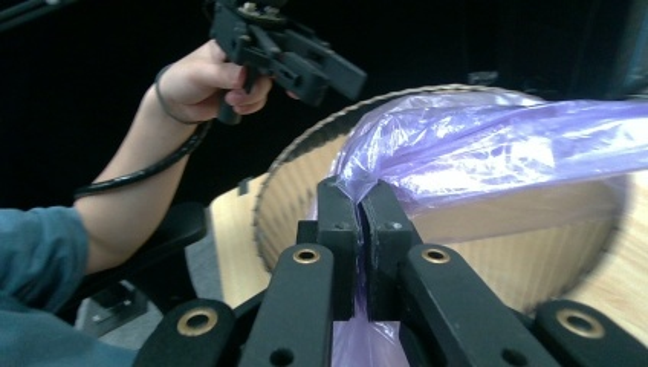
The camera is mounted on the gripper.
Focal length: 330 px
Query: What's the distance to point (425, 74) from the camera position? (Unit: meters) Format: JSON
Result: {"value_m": 1.538}
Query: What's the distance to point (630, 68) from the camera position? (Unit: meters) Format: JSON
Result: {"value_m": 1.311}
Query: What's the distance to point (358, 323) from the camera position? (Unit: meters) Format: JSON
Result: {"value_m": 0.087}
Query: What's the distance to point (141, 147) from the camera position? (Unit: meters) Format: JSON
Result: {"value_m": 0.367}
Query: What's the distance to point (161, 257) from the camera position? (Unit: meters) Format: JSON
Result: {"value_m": 0.478}
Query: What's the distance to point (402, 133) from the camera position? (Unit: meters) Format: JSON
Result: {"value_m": 0.119}
